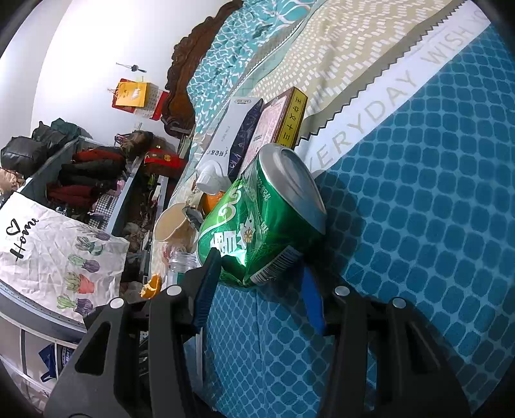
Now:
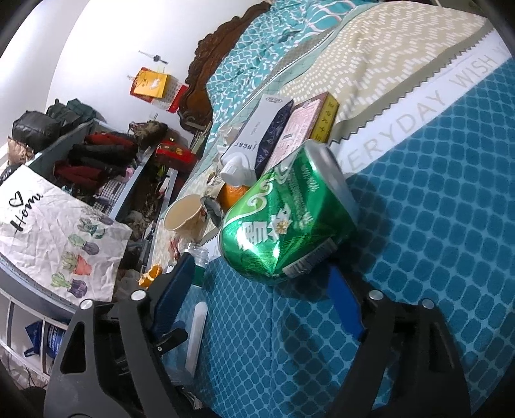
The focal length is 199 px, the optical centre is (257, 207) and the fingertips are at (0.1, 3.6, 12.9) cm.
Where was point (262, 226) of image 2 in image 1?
[232, 236]
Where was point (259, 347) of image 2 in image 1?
[250, 349]
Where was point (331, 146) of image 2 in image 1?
[299, 144]
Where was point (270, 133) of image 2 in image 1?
[241, 137]
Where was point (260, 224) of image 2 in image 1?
[230, 234]
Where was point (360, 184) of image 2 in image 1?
[329, 181]
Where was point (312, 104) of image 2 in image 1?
[279, 101]
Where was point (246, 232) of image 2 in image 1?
[218, 243]
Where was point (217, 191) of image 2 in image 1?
[198, 200]
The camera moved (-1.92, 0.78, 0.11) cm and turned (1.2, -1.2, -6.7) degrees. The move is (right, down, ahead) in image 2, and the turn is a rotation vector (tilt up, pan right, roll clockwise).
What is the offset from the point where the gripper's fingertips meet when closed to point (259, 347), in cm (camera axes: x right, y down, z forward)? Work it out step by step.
Same point in image 1: (250, 349)
Lens distortion: too large to triangulate
Estimated depth ≈ 13.4 cm
Right of the camera ≈ 0.2 cm
Down from the camera ≈ 11.5 cm
From the fingertips = (right, down, depth) − fingertips = (0.2, 11.5, 13.4) − (0.1, 3.6, 12.9) = (0.1, 7.9, 0.5) cm
Between the fingers? no
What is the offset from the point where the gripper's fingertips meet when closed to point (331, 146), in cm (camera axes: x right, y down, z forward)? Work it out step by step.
Same point in image 1: (299, 144)
Lens distortion: too large to triangulate
Estimated depth ≈ 16.1 cm
Right of the camera ≈ 6.5 cm
Down from the camera ≈ -5.4 cm
From the fingertips = (right, down, depth) − fingertips = (6.5, -5.4, 16.1) − (0.1, 3.6, 12.9) = (6.4, -9.0, 3.2) cm
Between the fingers? no
